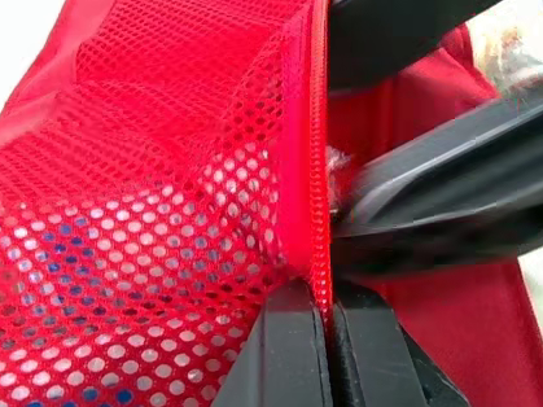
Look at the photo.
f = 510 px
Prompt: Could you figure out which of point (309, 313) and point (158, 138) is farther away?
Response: point (158, 138)

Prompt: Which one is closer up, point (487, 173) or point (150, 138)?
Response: point (487, 173)

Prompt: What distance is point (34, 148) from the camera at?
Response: 14.7 cm

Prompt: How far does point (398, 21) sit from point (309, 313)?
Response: 9.0 cm

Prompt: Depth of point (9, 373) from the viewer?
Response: 9.3 cm

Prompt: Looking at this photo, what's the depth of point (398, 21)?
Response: 13.2 cm

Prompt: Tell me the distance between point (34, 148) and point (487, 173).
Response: 12.2 cm

